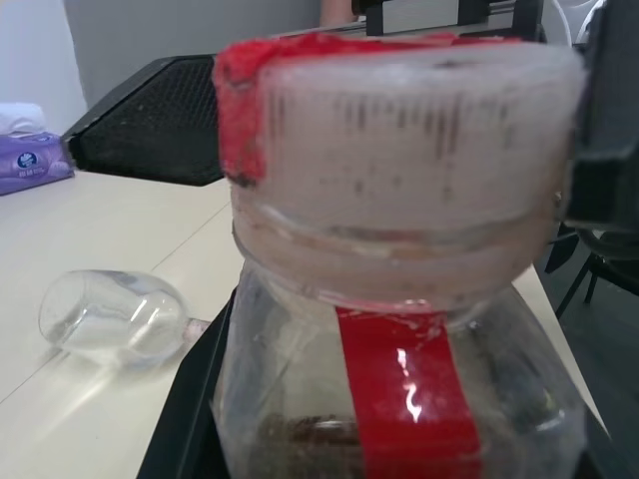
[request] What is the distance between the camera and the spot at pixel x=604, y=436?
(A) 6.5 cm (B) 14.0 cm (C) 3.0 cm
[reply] A
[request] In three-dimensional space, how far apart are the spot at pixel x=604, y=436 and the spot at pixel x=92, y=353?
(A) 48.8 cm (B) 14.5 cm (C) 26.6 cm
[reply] C
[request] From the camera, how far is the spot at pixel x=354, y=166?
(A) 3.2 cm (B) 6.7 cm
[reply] B
